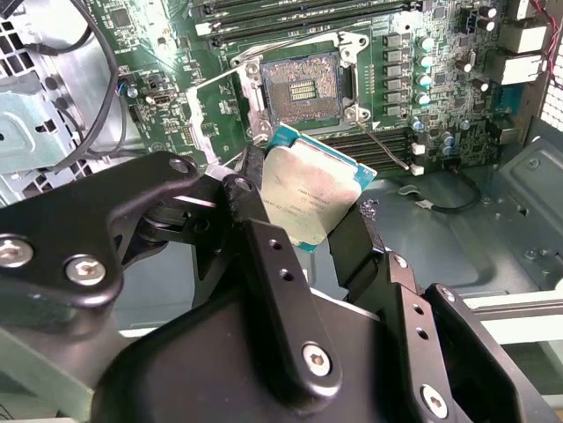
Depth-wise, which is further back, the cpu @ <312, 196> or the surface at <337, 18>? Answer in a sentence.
In terms of distance to the camera, between the cpu @ <312, 196> and the surface at <337, 18> the larger belongs to the surface at <337, 18>.

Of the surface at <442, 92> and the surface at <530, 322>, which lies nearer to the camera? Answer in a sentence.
Checking the surface at <442, 92> against the surface at <530, 322>, the one with less depth is the surface at <530, 322>.

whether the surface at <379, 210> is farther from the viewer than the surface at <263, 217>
Yes

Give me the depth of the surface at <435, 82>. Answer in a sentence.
The estimated depth of the surface at <435, 82> from the camera is 267mm.

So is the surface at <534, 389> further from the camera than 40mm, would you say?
Yes

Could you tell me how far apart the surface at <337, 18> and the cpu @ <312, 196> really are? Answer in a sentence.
distance from the surface at <337, 18> to the cpu @ <312, 196> is roughly 163mm

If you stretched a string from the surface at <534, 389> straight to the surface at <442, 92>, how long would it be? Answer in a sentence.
The estimated distance from the surface at <442, 92> to the surface at <534, 389> is 239mm.

